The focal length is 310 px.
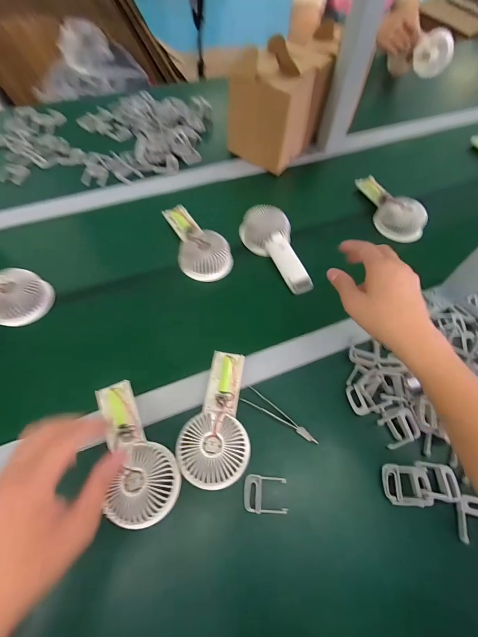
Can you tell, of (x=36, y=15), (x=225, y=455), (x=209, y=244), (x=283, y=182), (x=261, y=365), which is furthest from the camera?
(x=36, y=15)

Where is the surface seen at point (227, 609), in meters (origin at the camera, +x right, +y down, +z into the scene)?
(-0.018, 0.432, 0.457)

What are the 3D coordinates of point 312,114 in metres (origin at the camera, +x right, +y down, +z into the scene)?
(0.156, -0.437, 0.659)

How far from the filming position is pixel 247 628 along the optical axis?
444mm

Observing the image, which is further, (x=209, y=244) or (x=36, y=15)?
(x=36, y=15)

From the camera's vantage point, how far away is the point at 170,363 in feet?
1.875

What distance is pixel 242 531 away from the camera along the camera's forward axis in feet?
1.674

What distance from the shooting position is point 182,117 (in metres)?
0.723

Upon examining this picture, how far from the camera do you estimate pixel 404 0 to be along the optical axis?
3.010 feet

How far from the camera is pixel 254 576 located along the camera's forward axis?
47.4 cm

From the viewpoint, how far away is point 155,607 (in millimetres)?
441

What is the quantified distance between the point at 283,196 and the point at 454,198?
16.68 inches

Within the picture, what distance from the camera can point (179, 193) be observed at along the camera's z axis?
704 mm

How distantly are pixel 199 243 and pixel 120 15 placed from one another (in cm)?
191.7

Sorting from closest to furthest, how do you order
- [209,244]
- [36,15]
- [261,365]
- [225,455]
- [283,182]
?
[225,455] < [261,365] < [209,244] < [283,182] < [36,15]

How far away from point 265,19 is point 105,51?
2.582 ft

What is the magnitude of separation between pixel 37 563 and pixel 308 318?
25.39 inches

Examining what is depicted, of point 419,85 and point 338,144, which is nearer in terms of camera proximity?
point 338,144

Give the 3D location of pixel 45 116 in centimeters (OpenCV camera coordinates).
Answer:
(-47.5, -49.6, 75.4)

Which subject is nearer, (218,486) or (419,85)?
(218,486)

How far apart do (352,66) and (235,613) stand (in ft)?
3.086

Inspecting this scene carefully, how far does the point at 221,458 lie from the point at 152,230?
1.834ft

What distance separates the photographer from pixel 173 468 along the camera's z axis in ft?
1.220
